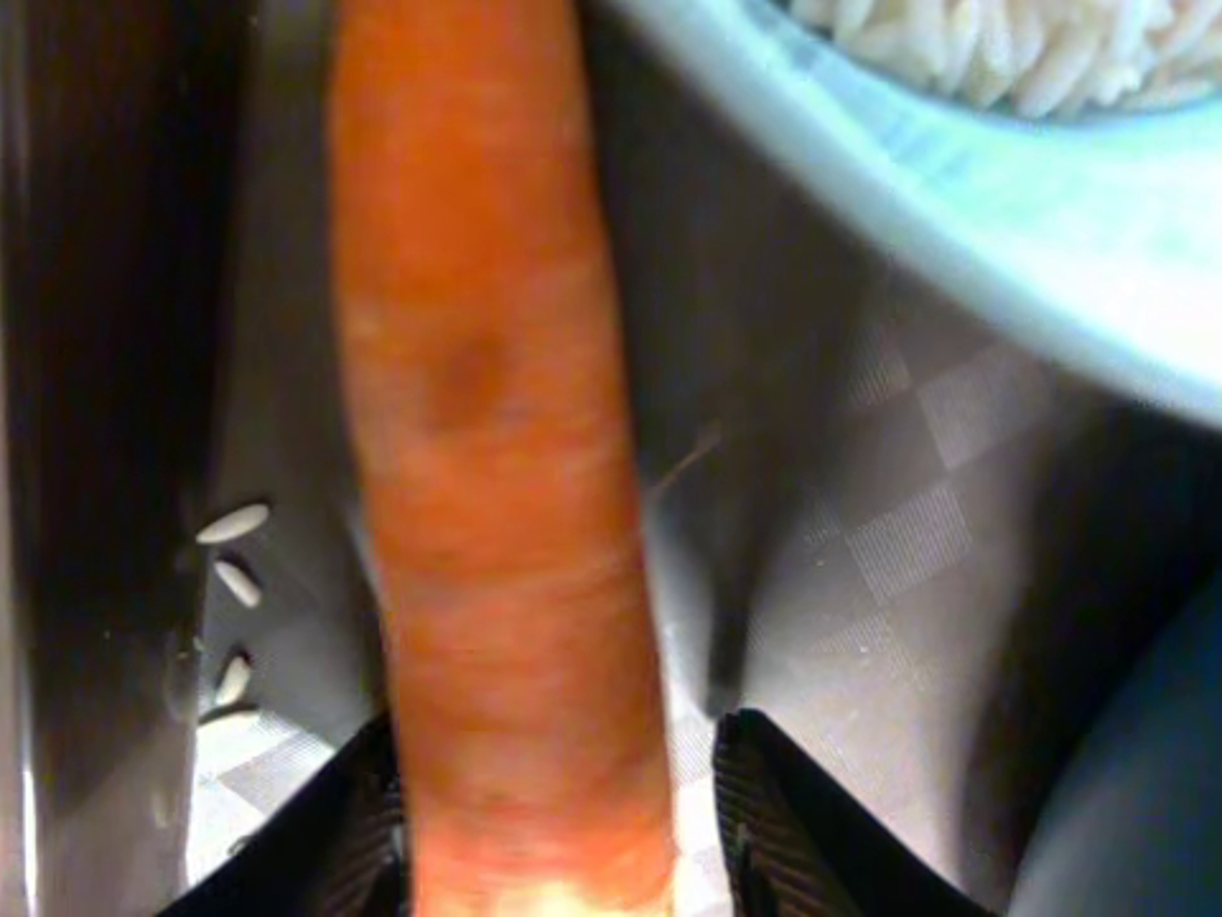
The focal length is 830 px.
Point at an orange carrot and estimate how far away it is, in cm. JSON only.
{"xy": [474, 271], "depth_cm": 6.3}
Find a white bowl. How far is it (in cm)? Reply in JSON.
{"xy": [1154, 240], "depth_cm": 7.8}
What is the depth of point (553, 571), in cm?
7.1
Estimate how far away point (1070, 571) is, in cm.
9.8
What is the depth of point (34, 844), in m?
0.08
